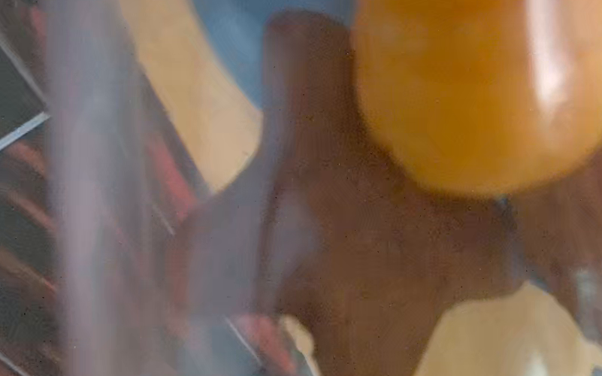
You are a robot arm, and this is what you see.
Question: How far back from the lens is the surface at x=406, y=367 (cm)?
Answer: Roughly 7 cm

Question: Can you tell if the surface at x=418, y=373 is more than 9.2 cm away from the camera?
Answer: No

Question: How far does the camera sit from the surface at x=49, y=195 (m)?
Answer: Roughly 0.40 m

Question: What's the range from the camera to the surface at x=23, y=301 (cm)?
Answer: Roughly 41 cm

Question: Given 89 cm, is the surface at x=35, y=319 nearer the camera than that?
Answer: Yes

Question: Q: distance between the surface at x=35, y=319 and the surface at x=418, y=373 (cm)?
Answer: Roughly 41 cm

